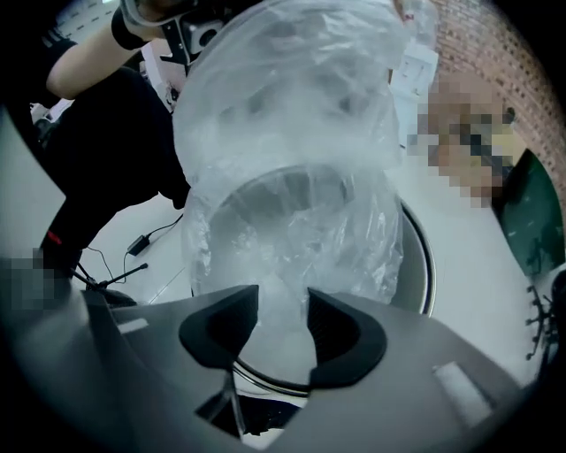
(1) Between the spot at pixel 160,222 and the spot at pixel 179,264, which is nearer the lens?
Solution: The spot at pixel 179,264
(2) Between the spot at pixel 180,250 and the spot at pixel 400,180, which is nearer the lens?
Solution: The spot at pixel 180,250
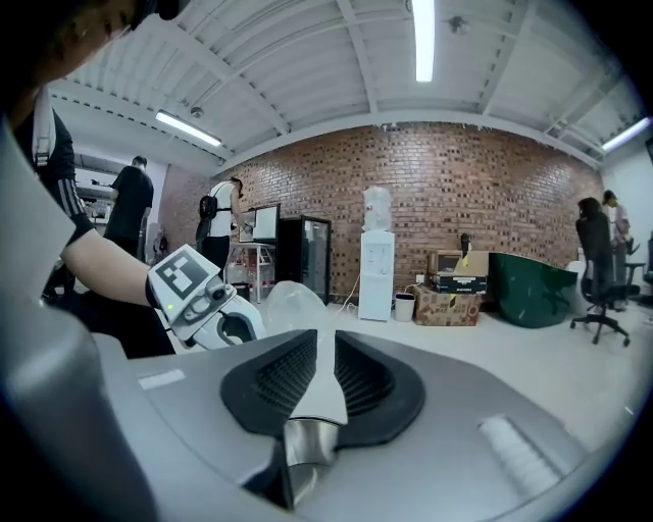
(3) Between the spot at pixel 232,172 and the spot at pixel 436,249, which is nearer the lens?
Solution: The spot at pixel 436,249
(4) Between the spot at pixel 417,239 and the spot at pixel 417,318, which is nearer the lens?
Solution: The spot at pixel 417,318
